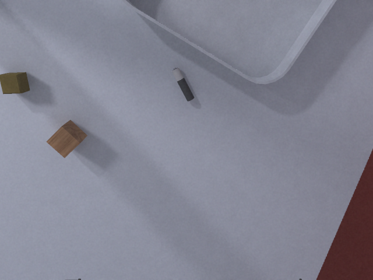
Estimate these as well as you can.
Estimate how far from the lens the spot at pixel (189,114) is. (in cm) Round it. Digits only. 41
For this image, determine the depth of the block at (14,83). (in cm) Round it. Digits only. 37
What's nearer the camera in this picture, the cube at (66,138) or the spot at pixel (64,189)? cube at (66,138)
